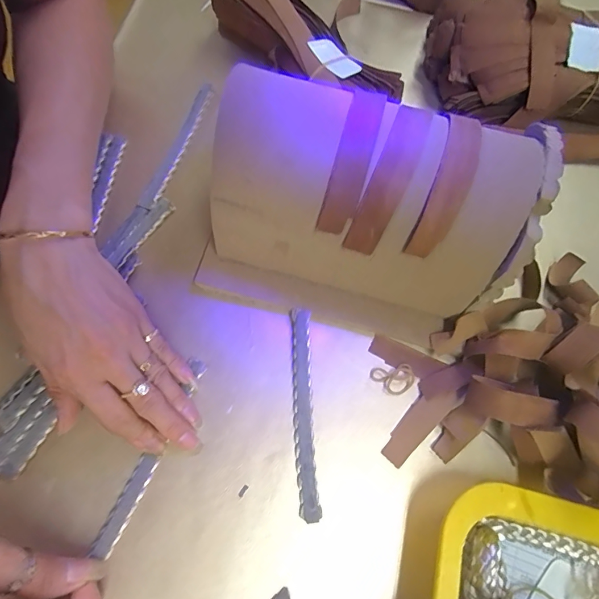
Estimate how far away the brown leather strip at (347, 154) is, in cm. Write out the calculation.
Opposite edges: (372, 92), (331, 233)
Real span: about 8.8 cm
Span in pixels = sqrt((372 - 331)^2 + (233 - 92)^2) = 147 px
Focal length: about 410 px
Distance from the camera = focal length * real span / span in pixels = 410 * 8.8 / 147 = 24.5 cm
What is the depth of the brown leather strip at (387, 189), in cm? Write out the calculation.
Opposite edges: (420, 109), (359, 252)
Real span: about 9.4 cm
Span in pixels = sqrt((420 - 359)^2 + (252 - 109)^2) = 155 px
Distance from the camera = focal length * real span / span in pixels = 410 * 9.4 / 155 = 24.9 cm
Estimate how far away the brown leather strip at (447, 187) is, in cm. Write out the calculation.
Opposite edges: (473, 119), (422, 258)
Real span: about 8.8 cm
Span in pixels = sqrt((473 - 422)^2 + (258 - 119)^2) = 148 px
Distance from the camera = focal length * real span / span in pixels = 410 * 8.8 / 148 = 24.4 cm
